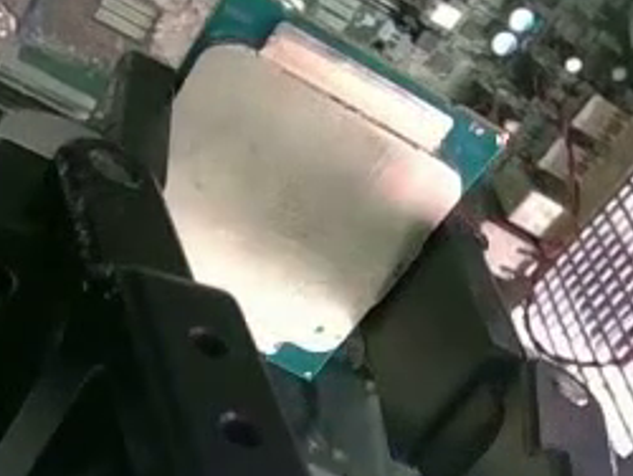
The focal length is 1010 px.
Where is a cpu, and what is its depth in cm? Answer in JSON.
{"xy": [289, 198], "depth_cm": 14.8}
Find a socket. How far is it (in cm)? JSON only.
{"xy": [97, 11], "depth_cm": 33.5}
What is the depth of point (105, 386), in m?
0.090
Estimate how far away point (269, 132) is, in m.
0.142
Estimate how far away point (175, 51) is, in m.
0.340
